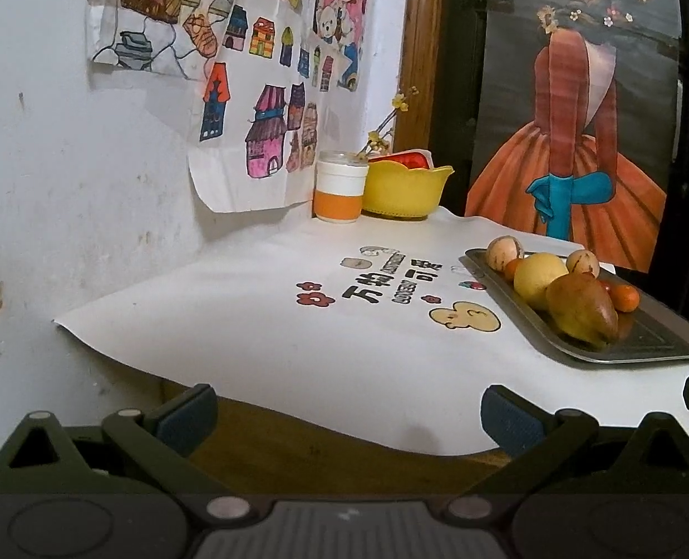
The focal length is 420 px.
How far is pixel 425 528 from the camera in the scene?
0.053 m

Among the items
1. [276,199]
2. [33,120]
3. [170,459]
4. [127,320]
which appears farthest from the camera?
[276,199]

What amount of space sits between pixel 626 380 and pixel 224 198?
1.275ft

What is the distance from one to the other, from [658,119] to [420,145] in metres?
0.731

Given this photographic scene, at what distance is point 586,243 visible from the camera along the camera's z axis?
1.004m

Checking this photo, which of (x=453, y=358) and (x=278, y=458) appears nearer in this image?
(x=278, y=458)

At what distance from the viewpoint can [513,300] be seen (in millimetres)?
357

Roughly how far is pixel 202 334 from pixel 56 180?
0.145 m

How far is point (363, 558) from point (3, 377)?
0.868ft

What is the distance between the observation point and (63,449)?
0.218 ft

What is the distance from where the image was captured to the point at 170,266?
0.356m

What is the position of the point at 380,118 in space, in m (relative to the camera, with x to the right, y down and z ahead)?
(0.078, -0.354, 0.856)

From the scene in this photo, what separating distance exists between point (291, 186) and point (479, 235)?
33.4cm

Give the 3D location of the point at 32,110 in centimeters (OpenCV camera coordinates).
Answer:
(-19.1, -10.5, 18.3)

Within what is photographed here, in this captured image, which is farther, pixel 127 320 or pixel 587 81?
pixel 587 81

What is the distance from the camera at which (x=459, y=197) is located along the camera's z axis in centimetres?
106.6

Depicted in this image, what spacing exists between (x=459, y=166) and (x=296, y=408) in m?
0.977

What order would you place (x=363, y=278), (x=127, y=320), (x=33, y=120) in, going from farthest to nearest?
(x=363, y=278) > (x=127, y=320) > (x=33, y=120)

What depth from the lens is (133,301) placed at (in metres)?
0.274

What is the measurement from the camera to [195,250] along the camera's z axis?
38.7 cm

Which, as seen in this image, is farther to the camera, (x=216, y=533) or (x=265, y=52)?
(x=265, y=52)

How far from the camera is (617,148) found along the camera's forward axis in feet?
2.964

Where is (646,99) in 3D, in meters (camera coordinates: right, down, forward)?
(0.835, -0.508, 0.835)
